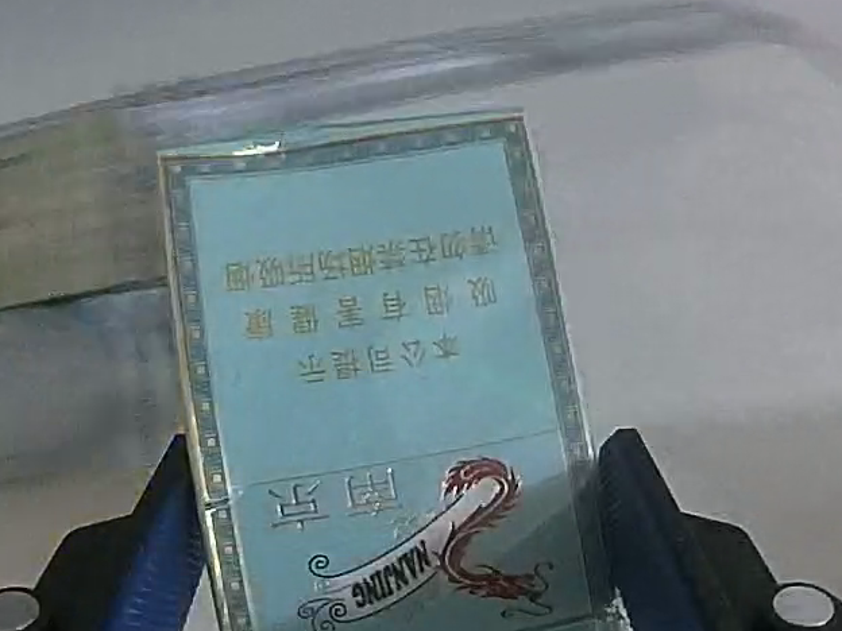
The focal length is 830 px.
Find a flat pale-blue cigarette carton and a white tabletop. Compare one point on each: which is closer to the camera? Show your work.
Flat pale-blue cigarette carton: at (394, 434), depth ≈ 10.4 cm
White tabletop: at (798, 340), depth ≈ 27.0 cm
Depths: 10.4 < 27.0
Answer: flat pale-blue cigarette carton
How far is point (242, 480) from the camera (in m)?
0.100
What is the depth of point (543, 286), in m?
0.114
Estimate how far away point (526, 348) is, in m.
0.111
